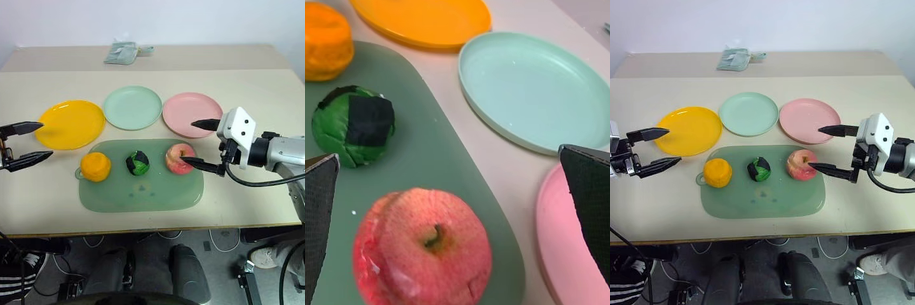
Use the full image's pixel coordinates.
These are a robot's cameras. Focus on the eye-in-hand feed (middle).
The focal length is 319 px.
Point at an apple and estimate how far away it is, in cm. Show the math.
Pixel: (422, 258)
Opposite edges: (353, 259), (491, 259)
Size in the image = 491 - 353 = 138 px
Real size ≈ 7.6 cm
Distance = focal length * real size / size in the image = 319 * 7.6 / 138 = 17.6 cm
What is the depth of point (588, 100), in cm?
37.6
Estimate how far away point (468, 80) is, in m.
0.360
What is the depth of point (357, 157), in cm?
23.1
